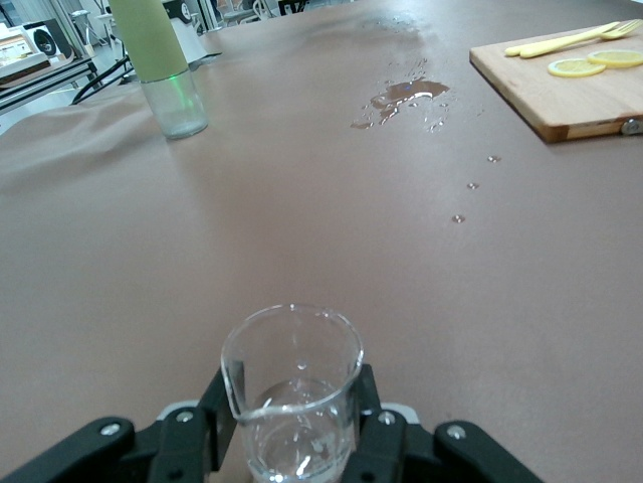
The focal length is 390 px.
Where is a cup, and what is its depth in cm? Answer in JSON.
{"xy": [291, 361], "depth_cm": 17.3}
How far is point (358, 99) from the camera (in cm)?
56.3
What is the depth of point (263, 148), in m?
0.480
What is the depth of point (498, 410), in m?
0.176
